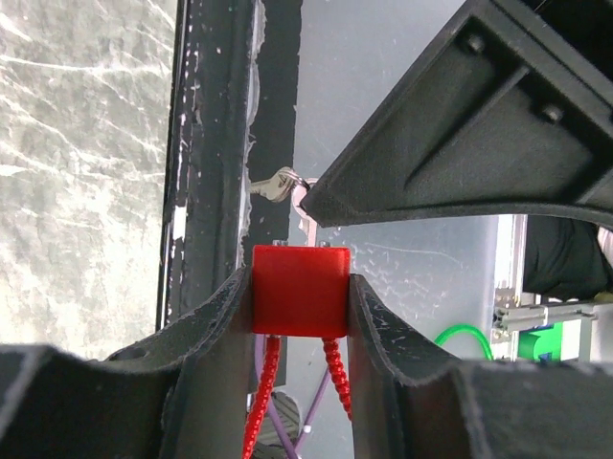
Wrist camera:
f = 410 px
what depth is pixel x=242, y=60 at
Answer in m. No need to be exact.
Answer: ~0.40 metres
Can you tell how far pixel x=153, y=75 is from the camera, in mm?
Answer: ~363 millimetres
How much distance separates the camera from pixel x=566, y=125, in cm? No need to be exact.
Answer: ~11 centimetres
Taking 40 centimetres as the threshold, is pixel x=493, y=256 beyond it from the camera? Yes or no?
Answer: Yes
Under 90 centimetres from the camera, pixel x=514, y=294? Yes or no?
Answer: Yes
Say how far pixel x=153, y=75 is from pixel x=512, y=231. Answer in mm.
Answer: ~580 millimetres
